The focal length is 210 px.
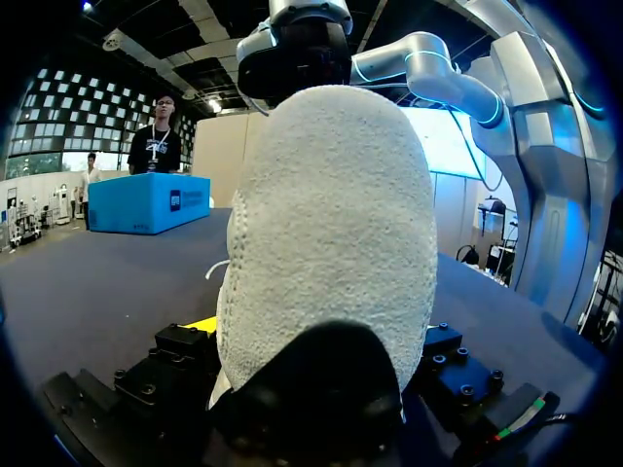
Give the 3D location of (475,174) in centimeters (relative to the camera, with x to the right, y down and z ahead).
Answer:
(145.2, -55.7, 130.6)

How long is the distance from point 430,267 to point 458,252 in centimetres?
284.0

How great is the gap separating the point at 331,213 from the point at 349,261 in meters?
0.011

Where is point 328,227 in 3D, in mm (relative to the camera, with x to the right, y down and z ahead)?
(4, -2, 43)

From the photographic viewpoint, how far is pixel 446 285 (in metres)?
0.227

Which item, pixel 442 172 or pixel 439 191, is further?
pixel 439 191

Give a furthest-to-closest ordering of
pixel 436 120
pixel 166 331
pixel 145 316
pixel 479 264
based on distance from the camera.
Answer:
pixel 479 264 → pixel 436 120 → pixel 145 316 → pixel 166 331

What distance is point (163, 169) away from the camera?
127.8 cm

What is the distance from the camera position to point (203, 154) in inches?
89.92

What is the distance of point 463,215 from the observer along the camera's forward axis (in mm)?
2096

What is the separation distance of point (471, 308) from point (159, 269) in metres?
0.375

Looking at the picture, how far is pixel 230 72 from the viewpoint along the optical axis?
3.516 metres

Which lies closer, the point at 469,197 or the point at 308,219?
the point at 308,219

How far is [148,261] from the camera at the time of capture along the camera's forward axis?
0.228 m

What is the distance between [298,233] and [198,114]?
6.719 m

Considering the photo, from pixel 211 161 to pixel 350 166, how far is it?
2772mm

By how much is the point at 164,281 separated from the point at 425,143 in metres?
2.094

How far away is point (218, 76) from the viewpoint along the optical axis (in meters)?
3.708

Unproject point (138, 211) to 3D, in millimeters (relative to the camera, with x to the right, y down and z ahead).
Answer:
(-390, -61, 347)

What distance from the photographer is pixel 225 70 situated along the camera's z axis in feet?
11.550

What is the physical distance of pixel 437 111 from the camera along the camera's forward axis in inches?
55.08

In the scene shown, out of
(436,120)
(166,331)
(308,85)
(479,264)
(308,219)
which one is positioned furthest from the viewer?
(479,264)

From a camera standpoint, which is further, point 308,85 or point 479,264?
point 479,264
